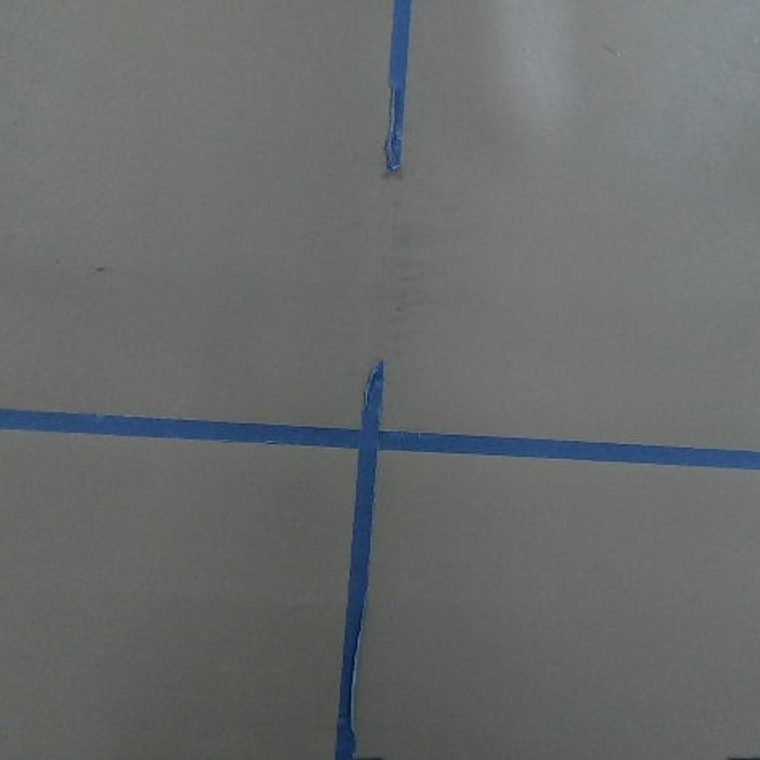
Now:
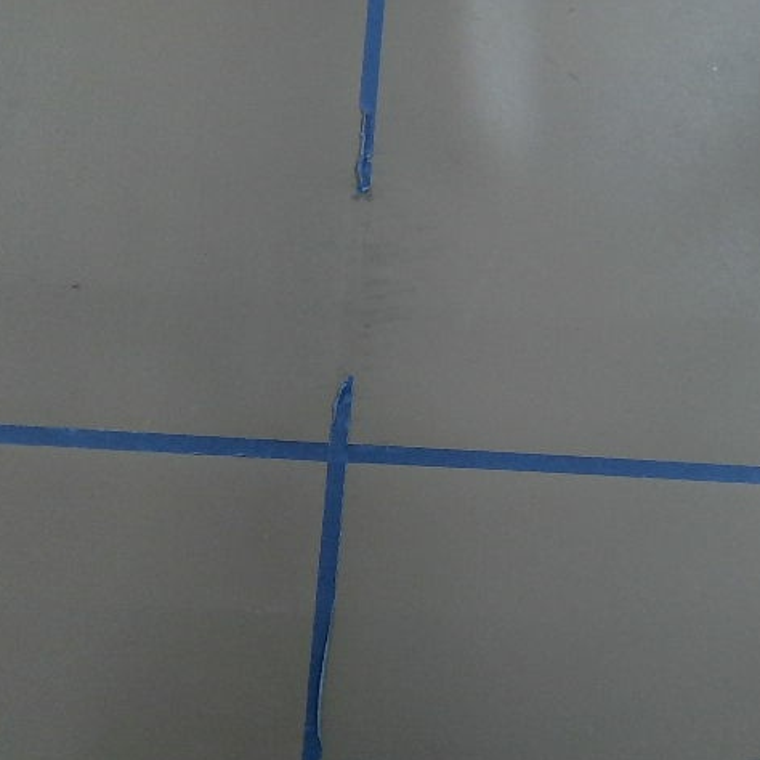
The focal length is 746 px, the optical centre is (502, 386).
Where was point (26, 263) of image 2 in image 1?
[50, 246]
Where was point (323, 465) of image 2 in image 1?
[354, 453]
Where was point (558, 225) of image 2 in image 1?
[594, 204]
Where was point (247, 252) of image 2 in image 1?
[275, 233]
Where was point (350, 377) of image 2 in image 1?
[381, 362]
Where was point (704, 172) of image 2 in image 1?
[745, 148]
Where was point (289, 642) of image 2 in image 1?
[321, 632]
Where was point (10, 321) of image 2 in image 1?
[35, 305]
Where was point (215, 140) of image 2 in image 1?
[241, 117]
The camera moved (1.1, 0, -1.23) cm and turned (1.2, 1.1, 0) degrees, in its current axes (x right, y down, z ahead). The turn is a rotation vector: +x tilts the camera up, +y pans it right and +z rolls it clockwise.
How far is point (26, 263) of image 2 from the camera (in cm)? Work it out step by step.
In image 1: (50, 246)
Lens distortion: small
Without the rotation = (50, 246) rotated by (-1.2, -1.1, 0) degrees = (32, 261)
Shift in x = 32 − 26 = 6 px, too small to triangulate
Estimated depth ≈ 39.2 cm
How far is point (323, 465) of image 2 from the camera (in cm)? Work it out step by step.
In image 1: (354, 453)
Lens distortion: small
Without the rotation = (354, 453) rotated by (-1.2, -1.1, 0) degrees = (339, 469)
Shift in x = 339 − 323 = 16 px
Pixels from centre = 339 − 502 = -163 px
Depth = (focal length × move right − pixels from centre × move ahead) / shift = (746 × 1.1 − (-163) × (-1.23)) / 16 = (820.6 − 200.49) / 16 = 620.11 / 16 = 38.8 cm
